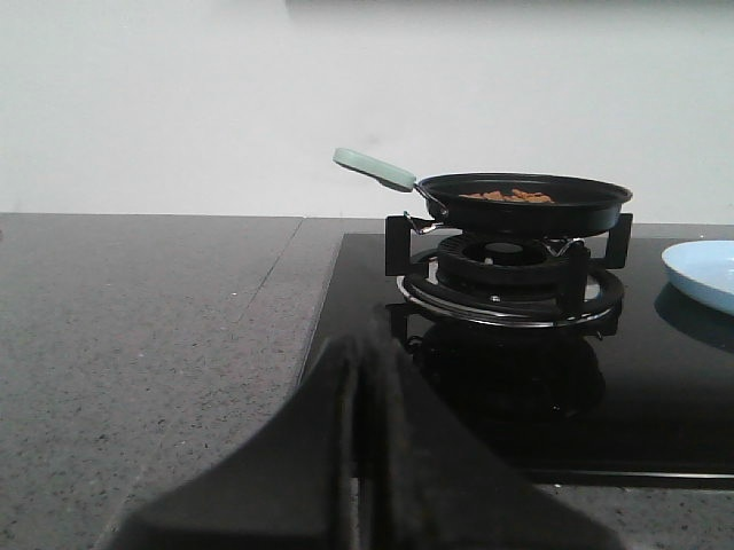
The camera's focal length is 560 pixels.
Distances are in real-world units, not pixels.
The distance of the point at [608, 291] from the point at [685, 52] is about 40.0cm.
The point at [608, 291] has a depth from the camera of 44.9cm.
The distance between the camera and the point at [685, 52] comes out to 67.8cm.
